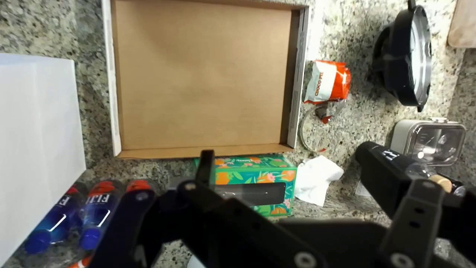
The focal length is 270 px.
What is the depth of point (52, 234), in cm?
44.7
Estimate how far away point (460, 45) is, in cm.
70.5
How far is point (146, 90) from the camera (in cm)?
56.9
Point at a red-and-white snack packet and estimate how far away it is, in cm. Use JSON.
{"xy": [323, 82], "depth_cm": 61.6}
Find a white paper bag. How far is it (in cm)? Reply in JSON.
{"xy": [41, 123], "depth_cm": 39.3}
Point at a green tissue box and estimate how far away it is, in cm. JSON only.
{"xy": [257, 171], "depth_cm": 58.6}
